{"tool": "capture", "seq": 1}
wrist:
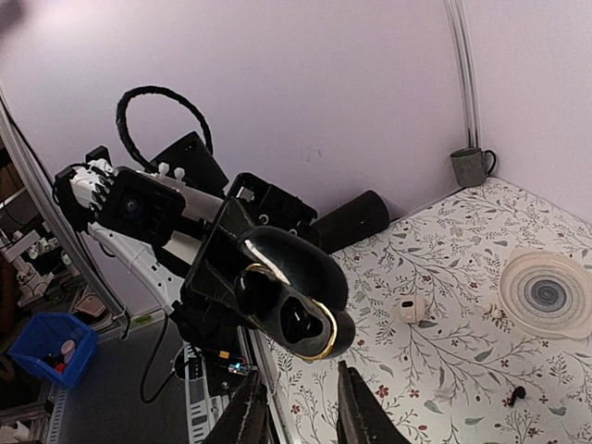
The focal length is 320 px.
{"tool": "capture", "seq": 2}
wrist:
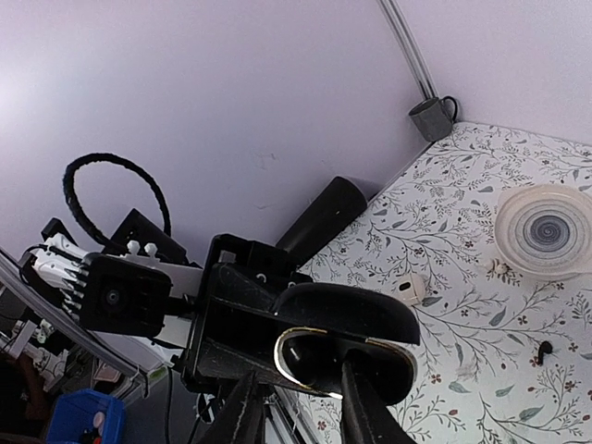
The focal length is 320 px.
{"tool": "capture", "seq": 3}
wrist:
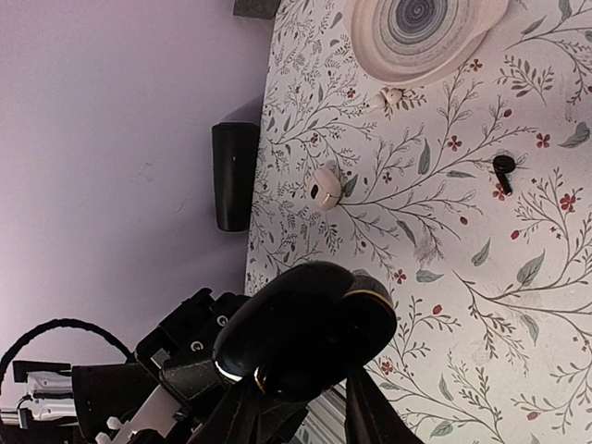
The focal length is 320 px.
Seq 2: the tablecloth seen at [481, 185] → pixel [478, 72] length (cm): 26.5
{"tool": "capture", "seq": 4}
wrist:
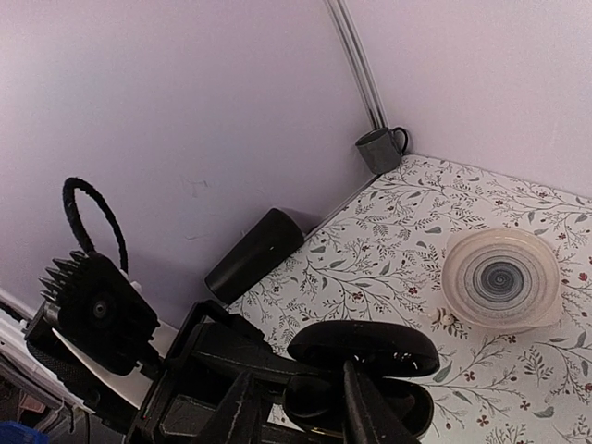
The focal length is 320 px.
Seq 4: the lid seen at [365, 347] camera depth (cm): 9.4
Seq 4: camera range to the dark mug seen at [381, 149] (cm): 70.6
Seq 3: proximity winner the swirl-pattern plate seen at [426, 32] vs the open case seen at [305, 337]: open case
